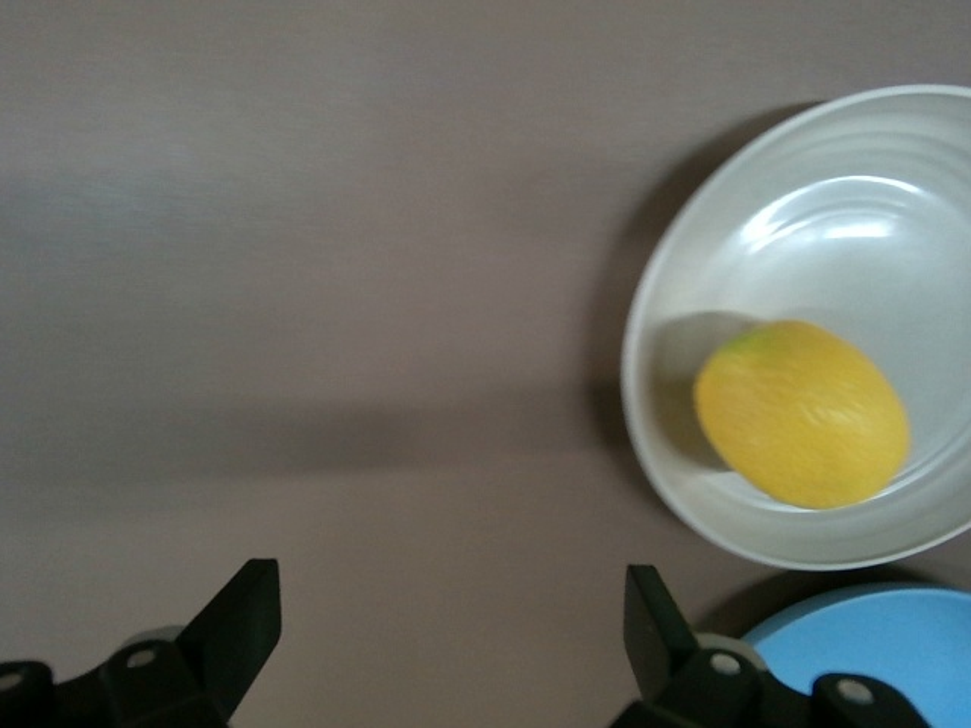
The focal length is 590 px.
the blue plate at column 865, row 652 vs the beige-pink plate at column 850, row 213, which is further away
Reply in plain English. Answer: The farther one is the blue plate.
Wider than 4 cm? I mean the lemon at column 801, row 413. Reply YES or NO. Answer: YES
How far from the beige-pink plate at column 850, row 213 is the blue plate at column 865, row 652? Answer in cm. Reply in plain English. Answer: About 22.1 cm, straight-line.
